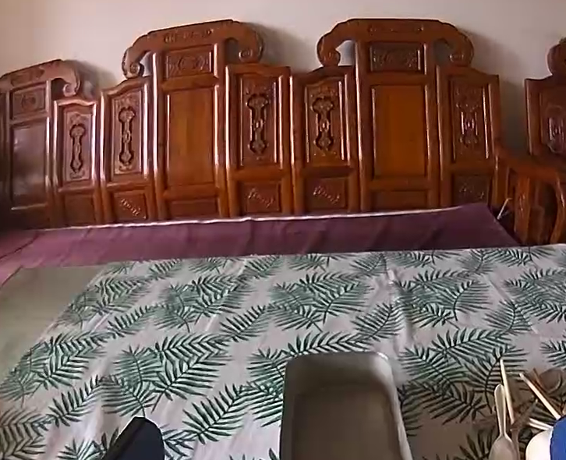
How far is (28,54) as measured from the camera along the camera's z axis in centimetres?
169.1

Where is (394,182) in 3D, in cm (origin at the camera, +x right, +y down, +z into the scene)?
(36.5, -16.0, 156.0)

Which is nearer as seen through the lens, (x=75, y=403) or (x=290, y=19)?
(x=75, y=403)

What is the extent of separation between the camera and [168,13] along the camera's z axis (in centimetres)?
159.7

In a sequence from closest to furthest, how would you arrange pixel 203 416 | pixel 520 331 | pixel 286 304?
pixel 203 416 < pixel 520 331 < pixel 286 304

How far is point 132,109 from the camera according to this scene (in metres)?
1.661

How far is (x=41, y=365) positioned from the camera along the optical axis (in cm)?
66.7

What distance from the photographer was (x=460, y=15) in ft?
4.811

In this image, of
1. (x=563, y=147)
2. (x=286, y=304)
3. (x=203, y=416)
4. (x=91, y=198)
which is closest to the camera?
(x=203, y=416)

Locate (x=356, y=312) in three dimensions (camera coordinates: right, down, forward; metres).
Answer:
(0.116, 0.130, 0.745)

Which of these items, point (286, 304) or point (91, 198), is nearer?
point (286, 304)

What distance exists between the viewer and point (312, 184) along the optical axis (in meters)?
1.598

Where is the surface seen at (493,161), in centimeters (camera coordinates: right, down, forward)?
(70.2, -24.7, 150.0)

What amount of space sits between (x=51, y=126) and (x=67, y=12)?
0.456 metres

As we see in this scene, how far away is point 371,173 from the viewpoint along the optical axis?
1567mm

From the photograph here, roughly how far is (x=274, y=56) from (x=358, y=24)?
1.002 ft

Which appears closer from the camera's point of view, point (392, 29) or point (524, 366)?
point (524, 366)

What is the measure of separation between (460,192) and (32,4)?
1838 millimetres

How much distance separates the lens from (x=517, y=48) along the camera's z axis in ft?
4.809

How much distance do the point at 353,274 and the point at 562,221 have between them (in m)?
0.526

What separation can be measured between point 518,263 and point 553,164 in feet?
1.777

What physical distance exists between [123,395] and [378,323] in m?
0.387

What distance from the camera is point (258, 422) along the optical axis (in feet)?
1.726
